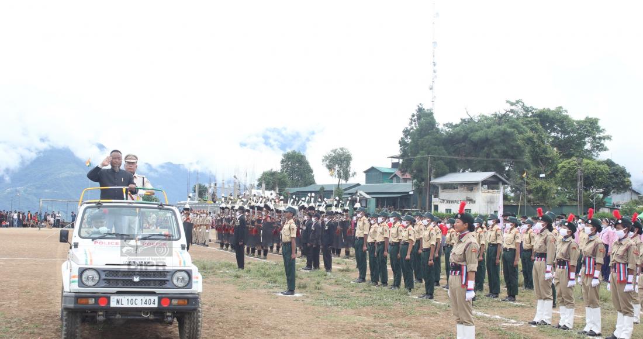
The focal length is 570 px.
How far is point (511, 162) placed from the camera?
159 feet

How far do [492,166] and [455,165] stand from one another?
3.15m

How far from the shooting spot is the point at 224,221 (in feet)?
88.0

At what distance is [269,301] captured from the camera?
11.6 meters

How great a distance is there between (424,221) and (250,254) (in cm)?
1080

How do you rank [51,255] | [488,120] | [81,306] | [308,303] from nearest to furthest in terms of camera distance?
[81,306], [308,303], [51,255], [488,120]

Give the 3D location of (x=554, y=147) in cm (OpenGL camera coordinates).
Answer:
(2348, 221, -5731)

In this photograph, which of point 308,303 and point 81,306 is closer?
point 81,306

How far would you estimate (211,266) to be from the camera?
17.9m

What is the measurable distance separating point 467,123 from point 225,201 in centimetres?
2609

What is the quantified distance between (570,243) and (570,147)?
51.4 metres

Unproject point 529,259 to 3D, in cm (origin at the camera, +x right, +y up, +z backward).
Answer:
(497, -215, -1355)

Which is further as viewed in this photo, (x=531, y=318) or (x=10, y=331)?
(x=531, y=318)

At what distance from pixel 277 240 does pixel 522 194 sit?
101ft

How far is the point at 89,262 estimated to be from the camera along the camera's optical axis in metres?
6.80

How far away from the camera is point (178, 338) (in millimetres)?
8031

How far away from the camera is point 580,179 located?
45938 millimetres

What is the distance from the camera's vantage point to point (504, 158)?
47.8m

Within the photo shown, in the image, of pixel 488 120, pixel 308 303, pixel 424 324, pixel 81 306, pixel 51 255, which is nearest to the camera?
pixel 81 306

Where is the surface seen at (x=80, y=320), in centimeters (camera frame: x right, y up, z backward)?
(-291, -183, -688)

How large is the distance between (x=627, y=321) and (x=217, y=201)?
42152 mm

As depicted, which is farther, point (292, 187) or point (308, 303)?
point (292, 187)

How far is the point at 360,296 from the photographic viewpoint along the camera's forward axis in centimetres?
1266
